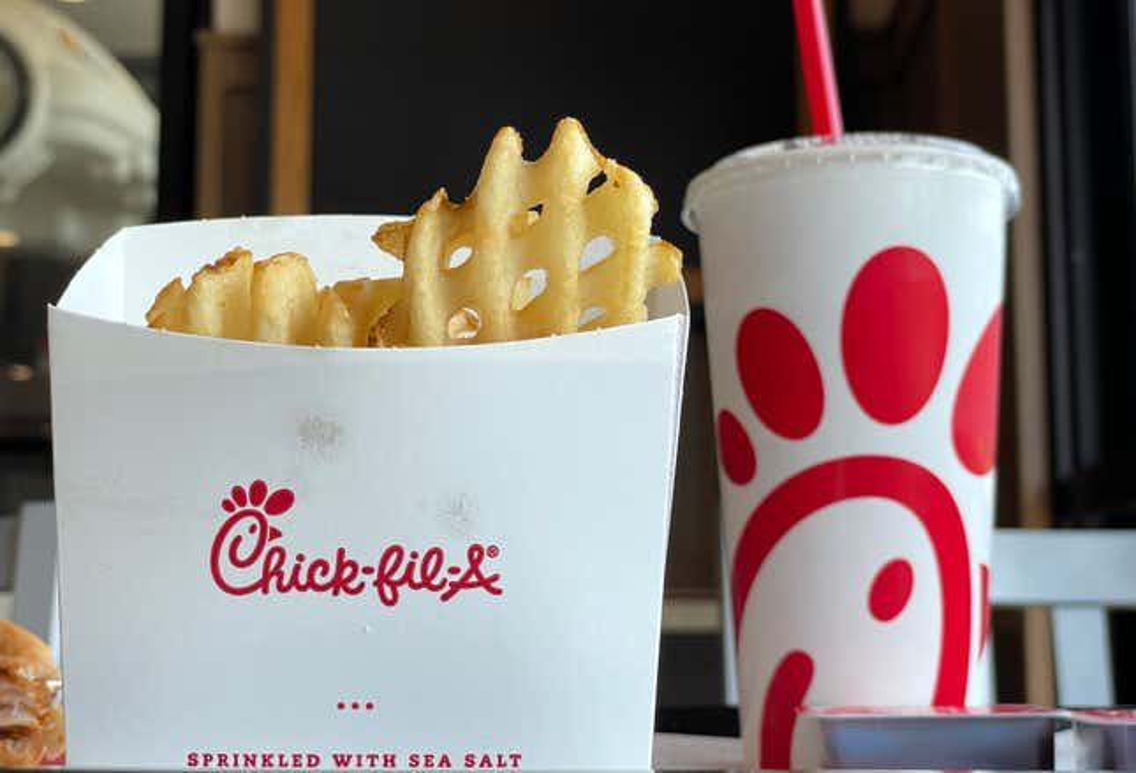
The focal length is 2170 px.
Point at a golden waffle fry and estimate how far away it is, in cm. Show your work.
Location: (527, 249)
Endpoints: (379, 319), (657, 206)
Apparent span = √((657 − 379)² + (319 − 206)²) = 300 px
Actual span ≈ 6.0 cm
Depth = focal length × actual span ÷ apparent span = 2170 × 6.0 ÷ 300 = 43.4 cm
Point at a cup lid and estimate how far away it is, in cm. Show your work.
Location: (851, 154)
Endpoints: (689, 185), (1003, 161)
Apparent span = √((1003 − 689)² + (185 − 161)²) = 315 px
Actual span ≈ 8.7 cm
Depth = focal length × actual span ÷ apparent span = 2170 × 8.7 ÷ 315 = 59.9 cm
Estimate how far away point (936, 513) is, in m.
0.594
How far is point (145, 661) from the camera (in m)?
0.409
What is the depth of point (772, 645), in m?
0.599
